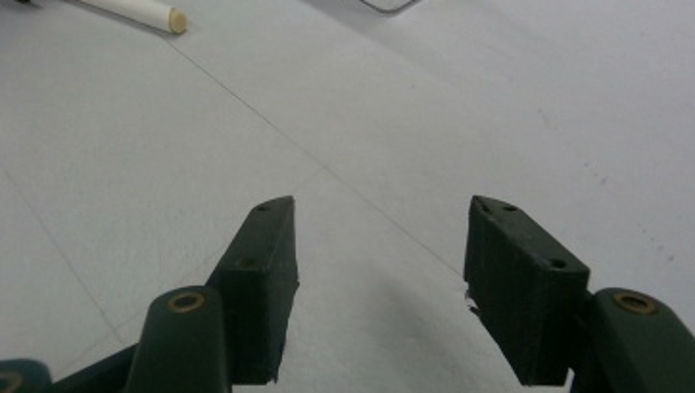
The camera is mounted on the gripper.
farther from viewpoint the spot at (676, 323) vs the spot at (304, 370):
the spot at (304, 370)
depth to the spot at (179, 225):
153 millimetres
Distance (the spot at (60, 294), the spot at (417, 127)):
147 millimetres
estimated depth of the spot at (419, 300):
136 millimetres
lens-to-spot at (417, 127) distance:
179 millimetres
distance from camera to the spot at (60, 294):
138 millimetres
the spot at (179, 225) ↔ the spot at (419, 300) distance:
90 millimetres
